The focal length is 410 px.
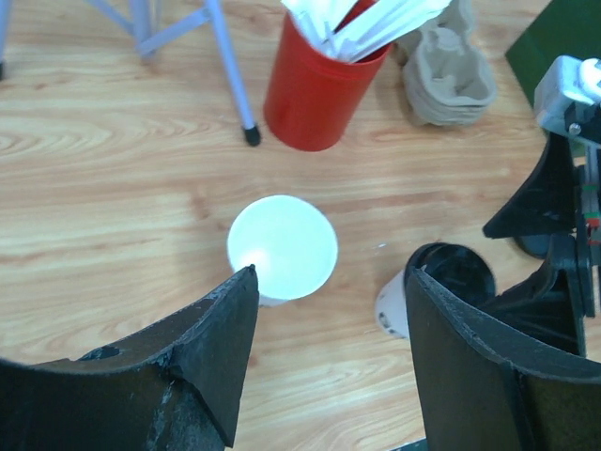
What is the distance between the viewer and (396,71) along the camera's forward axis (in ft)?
1.922

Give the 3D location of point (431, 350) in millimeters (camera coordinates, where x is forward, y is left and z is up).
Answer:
(108, -36, -34)

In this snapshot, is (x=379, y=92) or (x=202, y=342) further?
(x=379, y=92)

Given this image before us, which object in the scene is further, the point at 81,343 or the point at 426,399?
the point at 81,343

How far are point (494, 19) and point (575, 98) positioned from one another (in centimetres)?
62.4

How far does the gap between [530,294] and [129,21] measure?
19.17 inches

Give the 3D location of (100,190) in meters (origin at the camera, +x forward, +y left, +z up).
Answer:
(0.428, 0.201, 0.035)

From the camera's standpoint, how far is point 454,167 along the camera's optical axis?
0.547m

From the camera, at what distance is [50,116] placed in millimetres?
445

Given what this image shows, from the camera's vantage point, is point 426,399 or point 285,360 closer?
point 426,399

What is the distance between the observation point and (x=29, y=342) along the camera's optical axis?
1.202 ft

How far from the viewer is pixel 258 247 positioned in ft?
1.182

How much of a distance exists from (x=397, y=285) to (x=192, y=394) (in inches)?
13.56

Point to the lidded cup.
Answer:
[442,282]

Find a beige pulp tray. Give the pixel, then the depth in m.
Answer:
(449,75), 0.543 m

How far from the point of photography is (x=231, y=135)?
486 millimetres

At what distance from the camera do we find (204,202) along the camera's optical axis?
448 millimetres

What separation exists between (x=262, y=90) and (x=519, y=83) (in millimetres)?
435

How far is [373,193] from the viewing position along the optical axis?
0.501 metres
